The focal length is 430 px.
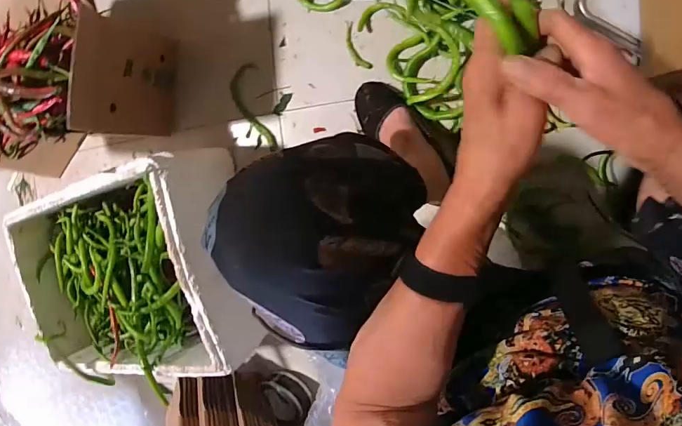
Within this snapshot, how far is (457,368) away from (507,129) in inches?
9.73

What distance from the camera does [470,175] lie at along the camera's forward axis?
0.27 m

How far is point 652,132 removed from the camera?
199 mm

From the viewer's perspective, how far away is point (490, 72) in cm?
25.5

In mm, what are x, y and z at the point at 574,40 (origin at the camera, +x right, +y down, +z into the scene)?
(147, -107, 227)

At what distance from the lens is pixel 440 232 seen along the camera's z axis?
0.29m

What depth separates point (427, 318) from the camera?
304mm

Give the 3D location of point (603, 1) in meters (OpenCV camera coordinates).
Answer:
(0.392, -0.313, 0.503)

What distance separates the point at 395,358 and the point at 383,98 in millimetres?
473

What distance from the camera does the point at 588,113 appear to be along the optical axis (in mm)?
216

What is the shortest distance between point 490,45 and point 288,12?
1.875ft

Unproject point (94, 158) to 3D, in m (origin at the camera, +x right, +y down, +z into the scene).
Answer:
(-0.611, -0.107, 0.927)

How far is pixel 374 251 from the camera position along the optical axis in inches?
13.27

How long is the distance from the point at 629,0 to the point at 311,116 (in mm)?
579

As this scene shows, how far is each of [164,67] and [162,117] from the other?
0.326 ft

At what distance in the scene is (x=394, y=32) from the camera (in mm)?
676

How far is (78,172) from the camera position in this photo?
3.059ft
